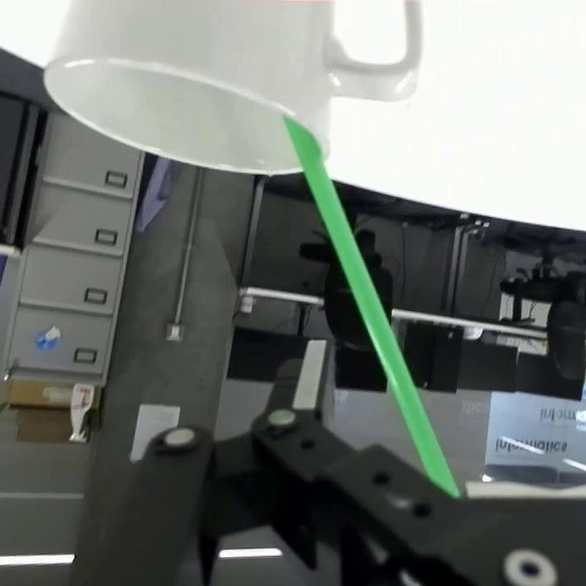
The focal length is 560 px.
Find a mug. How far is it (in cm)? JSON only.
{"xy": [201, 50], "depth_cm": 14.8}
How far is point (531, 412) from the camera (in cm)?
465.8
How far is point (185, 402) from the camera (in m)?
3.10
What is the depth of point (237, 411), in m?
3.64
